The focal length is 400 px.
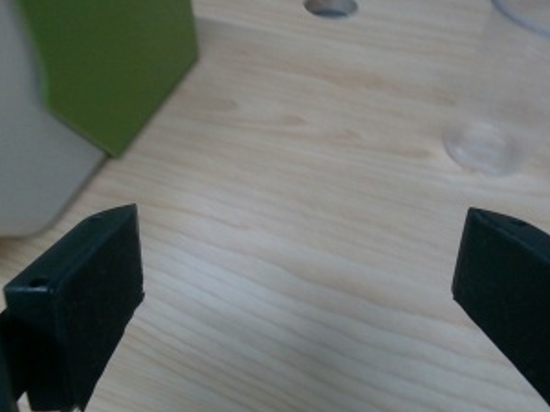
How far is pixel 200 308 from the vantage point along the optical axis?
0.193 m

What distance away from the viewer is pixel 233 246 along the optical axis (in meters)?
0.214

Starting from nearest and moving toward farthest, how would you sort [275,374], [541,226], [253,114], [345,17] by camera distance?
[275,374] → [541,226] → [253,114] → [345,17]

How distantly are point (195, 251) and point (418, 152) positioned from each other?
0.155 m

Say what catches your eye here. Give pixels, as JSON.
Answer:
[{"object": "clear cup", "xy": [547, 54]}]

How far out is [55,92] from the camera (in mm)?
185

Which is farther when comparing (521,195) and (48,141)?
(521,195)

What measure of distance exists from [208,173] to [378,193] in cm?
10.4

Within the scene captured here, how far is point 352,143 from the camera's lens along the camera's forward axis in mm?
263

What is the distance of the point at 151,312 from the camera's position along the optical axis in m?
0.191

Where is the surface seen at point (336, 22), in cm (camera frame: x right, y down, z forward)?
(5.4, -16.2, 35.5)

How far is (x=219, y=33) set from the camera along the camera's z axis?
342 mm

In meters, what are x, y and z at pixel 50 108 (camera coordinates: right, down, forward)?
(-0.107, -0.046, 0.185)

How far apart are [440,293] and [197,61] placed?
0.245 meters

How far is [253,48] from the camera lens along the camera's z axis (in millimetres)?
330

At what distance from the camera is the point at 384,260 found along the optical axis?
0.693 feet

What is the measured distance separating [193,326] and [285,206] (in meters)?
0.085

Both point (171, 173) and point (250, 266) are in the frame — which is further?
point (171, 173)
